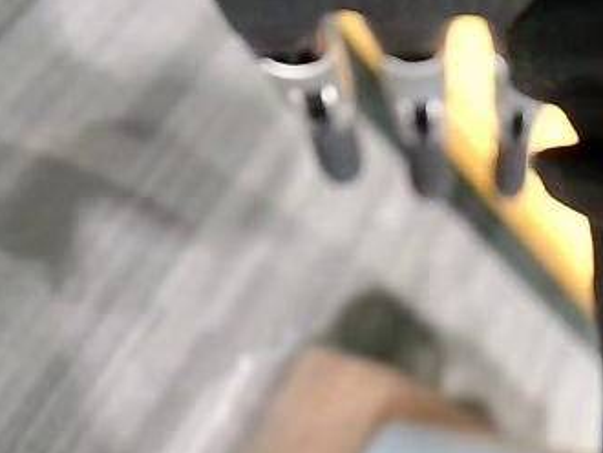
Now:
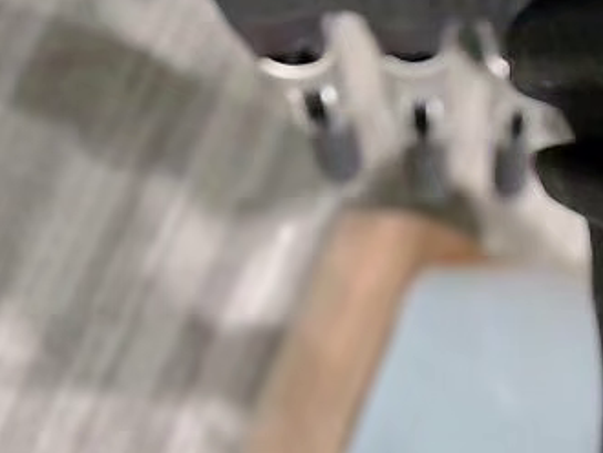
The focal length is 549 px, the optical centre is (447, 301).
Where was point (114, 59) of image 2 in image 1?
[97, 195]
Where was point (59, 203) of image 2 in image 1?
[8, 333]
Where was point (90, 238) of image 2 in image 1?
[34, 370]
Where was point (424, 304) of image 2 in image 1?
out of view
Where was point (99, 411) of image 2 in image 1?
out of view
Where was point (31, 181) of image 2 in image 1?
out of view
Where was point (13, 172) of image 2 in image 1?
out of view
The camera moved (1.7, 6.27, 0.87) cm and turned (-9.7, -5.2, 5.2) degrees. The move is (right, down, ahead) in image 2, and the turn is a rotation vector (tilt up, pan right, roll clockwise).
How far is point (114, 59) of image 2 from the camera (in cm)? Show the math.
In image 1: (97, 195)
Lens distortion: small
With the camera's turn undone = (97, 195) rotated by (9.7, 5.2, -5.2) degrees = (139, 133)
Disparity in y = 133 − 59 = 74 px
Pixels from centre = 133 − 301 = -168 px
Depth = (focal length × move down − pixels from centre × move ahead) / disparity = (549 × 6.27 − (-168) × 0.87) / 74 = (3442.23 − (-146.16)) / 74 = 3588.39 / 74 = 48.5 cm
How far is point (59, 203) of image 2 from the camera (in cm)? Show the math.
In image 1: (8, 333)
Lens distortion: small
With the camera's turn undone = (8, 333) rotated by (9.7, 5.2, -5.2) degrees = (85, 276)
Disparity in y = 276 − 203 = 73 px
Pixels from centre = 276 − 301 = -25 px
Depth = (focal length × move down − pixels from centre × move ahead) / disparity = (549 × 6.27 − (-25) × 0.87) / 73 = (3442.23 − (-21.75)) / 73 = 3463.98 / 73 = 47.5 cm
